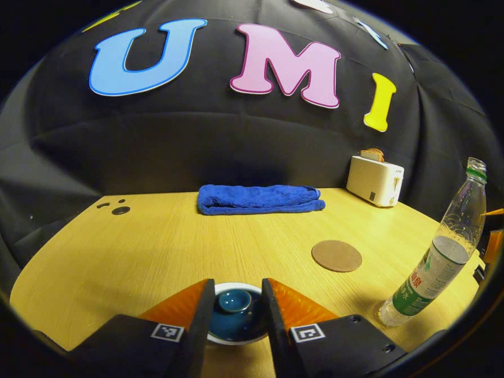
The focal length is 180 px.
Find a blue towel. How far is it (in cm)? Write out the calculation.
Location: (223, 199)
Opposite edges: (197, 199), (321, 199)
Apparent size = 321 - 197 = 124 px
Actual size ≈ 34.1 cm
Distance = focal length · actual size / apparent size = 180 · 34.1 / 124 = 49.5 cm
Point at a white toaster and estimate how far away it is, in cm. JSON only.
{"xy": [374, 181], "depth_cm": 46.5}
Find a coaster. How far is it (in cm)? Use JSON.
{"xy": [337, 256], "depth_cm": 27.1}
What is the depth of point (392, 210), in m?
0.450
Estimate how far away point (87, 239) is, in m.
0.293
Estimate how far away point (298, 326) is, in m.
0.071
